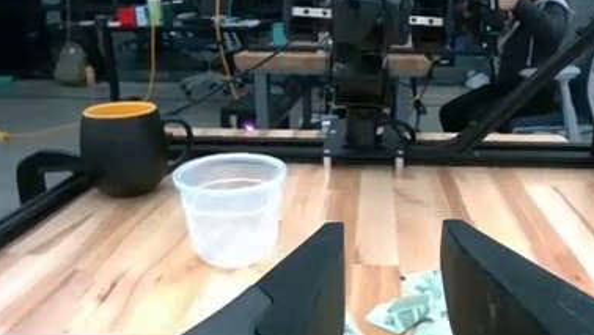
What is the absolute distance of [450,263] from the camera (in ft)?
0.315

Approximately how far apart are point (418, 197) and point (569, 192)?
205mm

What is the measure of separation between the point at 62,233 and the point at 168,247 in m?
0.129

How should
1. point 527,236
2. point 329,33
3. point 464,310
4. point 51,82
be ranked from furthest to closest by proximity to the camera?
point 51,82
point 329,33
point 527,236
point 464,310

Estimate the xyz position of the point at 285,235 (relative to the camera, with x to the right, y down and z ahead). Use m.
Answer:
(-0.011, 0.072, 0.553)

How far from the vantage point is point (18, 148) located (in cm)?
395.1

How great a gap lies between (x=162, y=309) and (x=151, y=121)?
11.29 inches

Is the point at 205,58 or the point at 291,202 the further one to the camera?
the point at 205,58

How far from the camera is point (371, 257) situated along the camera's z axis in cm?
50.1

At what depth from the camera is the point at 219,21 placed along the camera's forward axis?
4.305 meters

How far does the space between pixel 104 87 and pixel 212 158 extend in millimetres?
5400

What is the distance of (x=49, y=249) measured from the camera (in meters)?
0.542

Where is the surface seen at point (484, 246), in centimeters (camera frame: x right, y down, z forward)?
(3.4, 1.4, 8.8)

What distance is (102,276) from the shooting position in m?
0.490

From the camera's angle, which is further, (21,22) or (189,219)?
(21,22)

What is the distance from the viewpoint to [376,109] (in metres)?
0.757

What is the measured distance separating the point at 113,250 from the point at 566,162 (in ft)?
2.067

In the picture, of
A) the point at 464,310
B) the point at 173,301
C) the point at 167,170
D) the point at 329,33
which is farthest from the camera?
the point at 167,170

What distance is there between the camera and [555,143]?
77.4cm

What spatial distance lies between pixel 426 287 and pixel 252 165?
8.46 inches

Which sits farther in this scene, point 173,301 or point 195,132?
point 195,132

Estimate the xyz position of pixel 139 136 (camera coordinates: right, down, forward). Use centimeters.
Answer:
(-18.9, -3.8, 64.0)

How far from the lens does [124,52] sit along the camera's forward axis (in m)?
5.170
